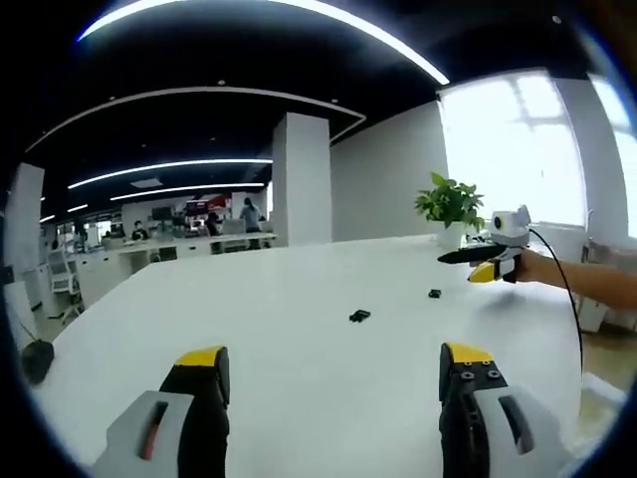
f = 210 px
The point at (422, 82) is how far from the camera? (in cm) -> ~183.2 cm
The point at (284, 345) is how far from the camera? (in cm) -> ~22.6 cm
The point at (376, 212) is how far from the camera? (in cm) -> ~333.4 cm
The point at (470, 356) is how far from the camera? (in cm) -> ~7.7 cm
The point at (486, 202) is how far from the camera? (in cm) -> ~181.9 cm
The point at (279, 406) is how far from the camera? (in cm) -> ~13.2 cm
